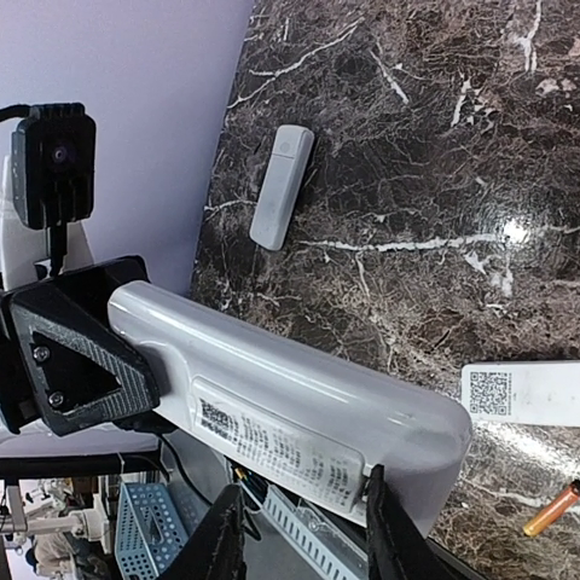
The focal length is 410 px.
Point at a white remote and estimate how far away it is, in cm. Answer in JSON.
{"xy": [294, 139], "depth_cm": 41.0}
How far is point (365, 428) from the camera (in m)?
0.096
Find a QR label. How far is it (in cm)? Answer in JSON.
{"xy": [489, 389], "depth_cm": 22.4}
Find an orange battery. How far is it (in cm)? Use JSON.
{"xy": [551, 512], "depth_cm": 19.0}
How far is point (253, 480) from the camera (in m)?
0.459
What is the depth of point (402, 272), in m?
0.312
